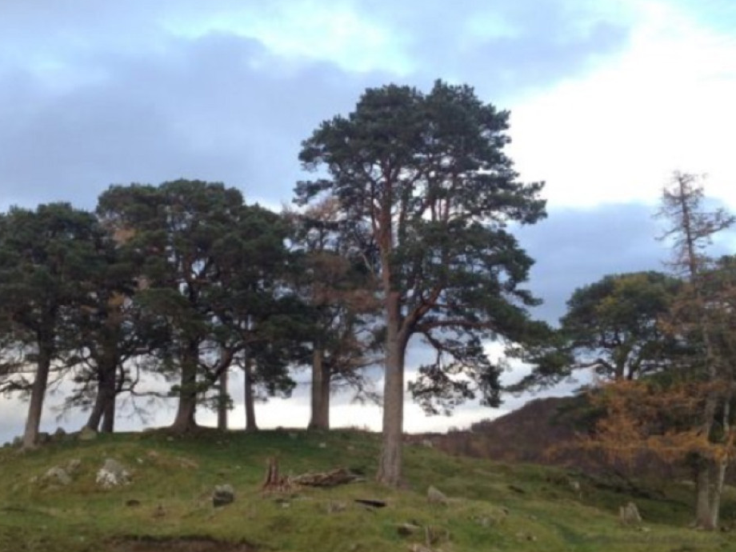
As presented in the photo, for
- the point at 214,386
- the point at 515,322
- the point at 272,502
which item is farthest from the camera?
the point at 214,386

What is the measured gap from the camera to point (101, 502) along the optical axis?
35545 millimetres

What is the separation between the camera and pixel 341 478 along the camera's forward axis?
36.4 meters

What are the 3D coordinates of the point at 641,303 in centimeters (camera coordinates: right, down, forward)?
(1497, 152, 4970)

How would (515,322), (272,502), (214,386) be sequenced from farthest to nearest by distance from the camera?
(214,386), (515,322), (272,502)

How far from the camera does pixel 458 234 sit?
124 feet

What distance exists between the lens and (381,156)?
4032 centimetres

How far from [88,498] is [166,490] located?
10.7 ft

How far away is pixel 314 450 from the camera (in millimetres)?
47029

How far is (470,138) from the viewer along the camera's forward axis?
39.8 metres

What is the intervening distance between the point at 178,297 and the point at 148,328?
4.51m

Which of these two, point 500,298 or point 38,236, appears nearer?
point 500,298

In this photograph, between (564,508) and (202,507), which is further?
(564,508)

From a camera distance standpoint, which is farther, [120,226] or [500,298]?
[120,226]

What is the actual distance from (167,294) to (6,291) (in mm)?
8535

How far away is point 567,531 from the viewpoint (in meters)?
32.9

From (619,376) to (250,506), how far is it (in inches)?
1069

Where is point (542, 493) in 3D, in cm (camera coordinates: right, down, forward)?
(853, 1064, 4398)

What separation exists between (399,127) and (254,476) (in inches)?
665

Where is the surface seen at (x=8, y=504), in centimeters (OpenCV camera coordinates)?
(-1409, 897, 3390)

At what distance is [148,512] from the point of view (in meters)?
31.4

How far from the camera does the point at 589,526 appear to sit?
34999 millimetres

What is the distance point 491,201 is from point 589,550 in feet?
51.8
